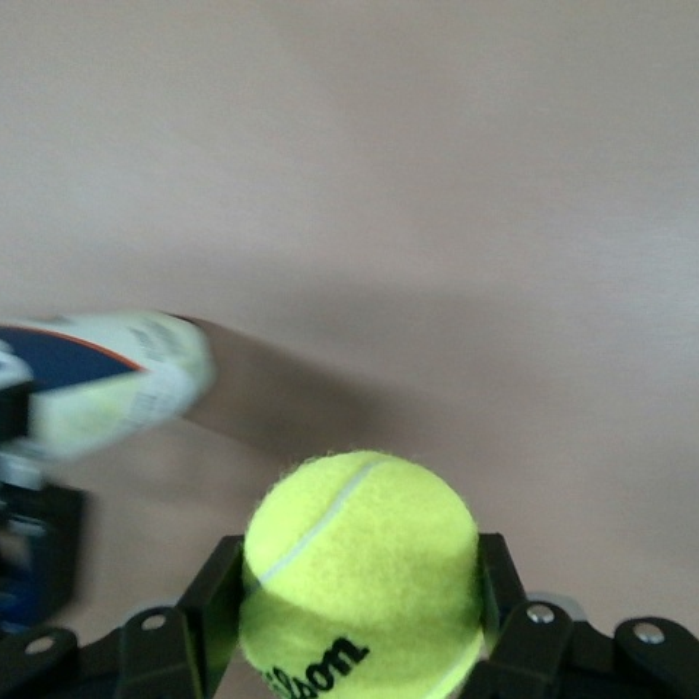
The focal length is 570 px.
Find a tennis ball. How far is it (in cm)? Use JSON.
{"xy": [361, 603], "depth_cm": 11.9}
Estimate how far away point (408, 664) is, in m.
0.118
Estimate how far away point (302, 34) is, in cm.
35.7
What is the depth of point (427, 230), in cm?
35.3
